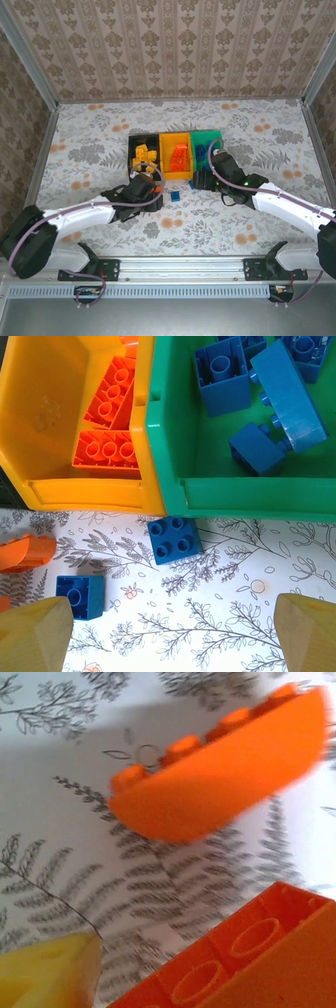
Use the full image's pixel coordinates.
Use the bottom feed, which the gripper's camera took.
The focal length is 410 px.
The real-world length of the curved orange lego at x=222, y=764 comes to approximately 6.0 cm.
The camera sees the orange brick at x=238, y=969 at a depth of 8.2 cm.
